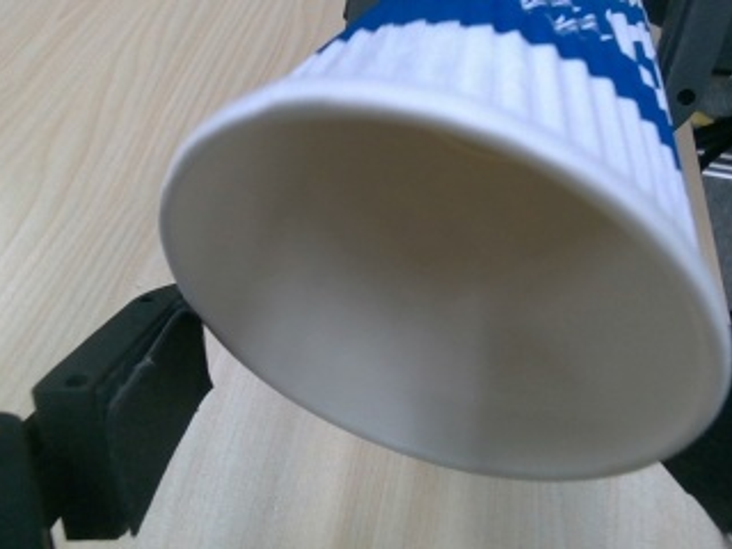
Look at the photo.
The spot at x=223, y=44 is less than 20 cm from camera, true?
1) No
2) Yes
1)
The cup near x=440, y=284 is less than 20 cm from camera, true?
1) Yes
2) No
1)
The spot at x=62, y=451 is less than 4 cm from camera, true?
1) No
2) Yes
1)
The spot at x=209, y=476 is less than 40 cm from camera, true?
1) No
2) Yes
2)
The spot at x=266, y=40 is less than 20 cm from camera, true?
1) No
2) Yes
1)
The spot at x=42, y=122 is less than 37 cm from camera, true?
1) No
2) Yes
2)
